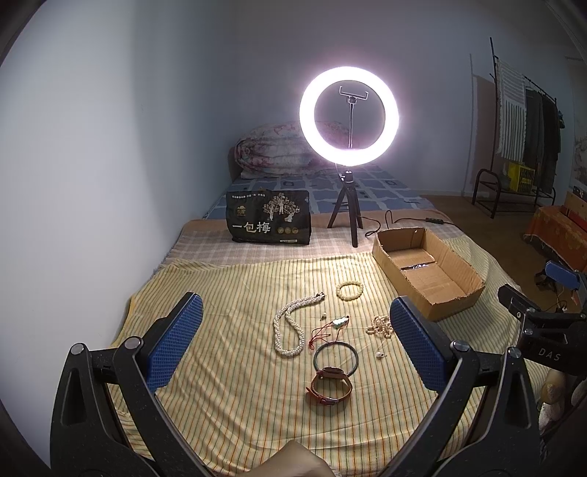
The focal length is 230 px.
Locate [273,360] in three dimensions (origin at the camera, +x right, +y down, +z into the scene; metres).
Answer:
(-0.033, 0.206, 0.322)

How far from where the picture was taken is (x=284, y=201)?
1.973 ft

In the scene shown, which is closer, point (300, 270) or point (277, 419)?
point (277, 419)

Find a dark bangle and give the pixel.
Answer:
(336, 358)

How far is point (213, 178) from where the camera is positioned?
1.030 m

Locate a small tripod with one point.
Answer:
(349,114)

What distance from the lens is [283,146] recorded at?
1259 millimetres

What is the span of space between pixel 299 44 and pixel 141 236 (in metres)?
1.658

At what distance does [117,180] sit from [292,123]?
1.094m

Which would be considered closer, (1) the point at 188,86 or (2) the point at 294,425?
(2) the point at 294,425

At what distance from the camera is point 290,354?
0.326m

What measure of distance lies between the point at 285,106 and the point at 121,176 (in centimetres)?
137.2

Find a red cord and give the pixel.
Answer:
[339,323]

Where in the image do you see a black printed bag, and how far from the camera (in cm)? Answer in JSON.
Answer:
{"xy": [270, 217], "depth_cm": 61.4}

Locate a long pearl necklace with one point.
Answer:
[290, 327]

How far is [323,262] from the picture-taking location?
21.52 inches

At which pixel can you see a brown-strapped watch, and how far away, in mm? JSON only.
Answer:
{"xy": [330, 387], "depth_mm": 273}

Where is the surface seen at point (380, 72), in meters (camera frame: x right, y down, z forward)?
(0.706, -1.297, 1.403)

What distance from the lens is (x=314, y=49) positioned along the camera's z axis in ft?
4.199

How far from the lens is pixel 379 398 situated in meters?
0.243

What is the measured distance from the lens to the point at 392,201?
92.6cm

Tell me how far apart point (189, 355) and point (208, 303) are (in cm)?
12.7

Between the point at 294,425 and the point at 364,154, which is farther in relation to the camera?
the point at 364,154
